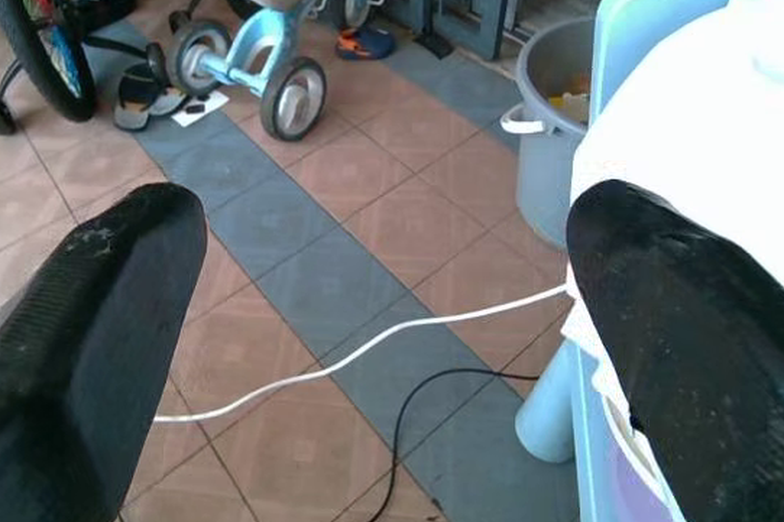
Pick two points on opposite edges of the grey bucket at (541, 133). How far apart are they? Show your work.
Physical span ≈ 34.2 cm
Endpoints: (533, 229), (552, 26)
Span in pixels = √((552 - 533)² + (229 - 26)²) = 204 px
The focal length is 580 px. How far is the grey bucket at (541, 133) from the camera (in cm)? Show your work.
Distance = focal length · physical span / span in pixels = 580 · 34.2 / 204 = 97.2 cm
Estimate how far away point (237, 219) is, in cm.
108.6
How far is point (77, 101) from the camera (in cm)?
117.9
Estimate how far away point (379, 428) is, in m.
0.823
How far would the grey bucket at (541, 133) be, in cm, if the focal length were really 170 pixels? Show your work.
Distance = focal length · physical span / span in pixels = 170 · 34.2 / 204 = 28.5 cm
